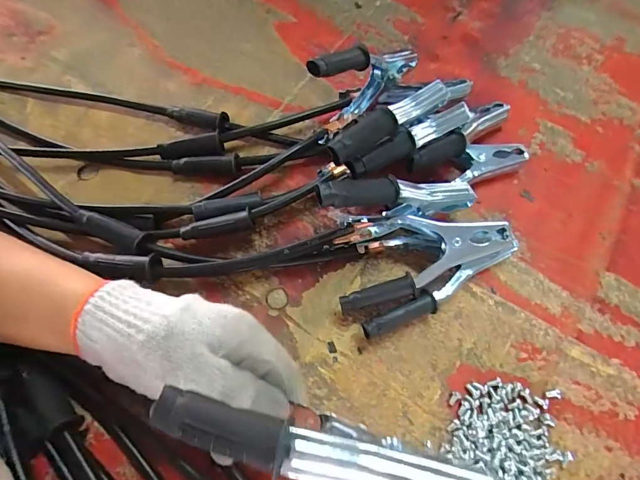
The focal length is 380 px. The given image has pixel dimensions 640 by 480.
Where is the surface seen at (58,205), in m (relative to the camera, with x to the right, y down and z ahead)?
(-0.227, -0.030, 0.325)

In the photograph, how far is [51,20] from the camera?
0.457 m

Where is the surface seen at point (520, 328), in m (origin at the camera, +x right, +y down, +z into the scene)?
(0.169, 0.074, 0.316)

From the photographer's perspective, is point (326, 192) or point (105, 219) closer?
point (326, 192)

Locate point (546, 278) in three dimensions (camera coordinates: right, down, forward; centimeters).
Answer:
(20.2, 3.4, 33.5)

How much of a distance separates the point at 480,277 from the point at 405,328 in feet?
0.278

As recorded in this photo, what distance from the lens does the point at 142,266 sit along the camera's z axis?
0.964ft

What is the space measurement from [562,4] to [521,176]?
293 mm

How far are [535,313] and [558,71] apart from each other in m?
0.298

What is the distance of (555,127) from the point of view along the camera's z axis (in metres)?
0.402

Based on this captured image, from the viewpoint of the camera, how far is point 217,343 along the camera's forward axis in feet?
0.697

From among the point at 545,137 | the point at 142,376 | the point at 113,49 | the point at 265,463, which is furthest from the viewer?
the point at 113,49

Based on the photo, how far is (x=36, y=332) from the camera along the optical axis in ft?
0.760

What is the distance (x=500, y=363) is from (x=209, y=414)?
0.242 meters

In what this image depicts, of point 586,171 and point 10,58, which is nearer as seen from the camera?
point 586,171

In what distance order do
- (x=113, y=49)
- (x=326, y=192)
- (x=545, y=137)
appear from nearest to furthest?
1. (x=326, y=192)
2. (x=545, y=137)
3. (x=113, y=49)

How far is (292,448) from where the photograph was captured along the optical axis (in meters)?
0.153

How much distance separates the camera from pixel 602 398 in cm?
29.6

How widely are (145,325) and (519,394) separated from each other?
27.3 centimetres

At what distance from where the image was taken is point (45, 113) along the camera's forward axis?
0.400 meters

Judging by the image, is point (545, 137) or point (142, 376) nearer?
point (142, 376)

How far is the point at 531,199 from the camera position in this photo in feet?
1.198

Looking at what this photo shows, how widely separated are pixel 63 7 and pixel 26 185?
0.871 feet
